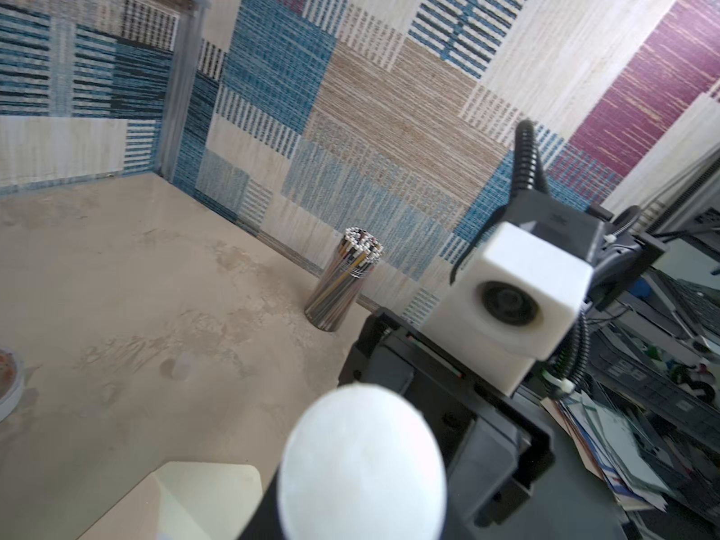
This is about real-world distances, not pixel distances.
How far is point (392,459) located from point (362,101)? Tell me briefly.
It's about 675 mm.
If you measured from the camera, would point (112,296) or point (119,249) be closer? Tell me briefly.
The nearer one is point (112,296).
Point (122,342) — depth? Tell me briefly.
395 mm or so.
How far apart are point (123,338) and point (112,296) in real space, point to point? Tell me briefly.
About 74 mm, straight-line.
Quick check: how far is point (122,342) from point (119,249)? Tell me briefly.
Roughly 184 mm in a straight line.
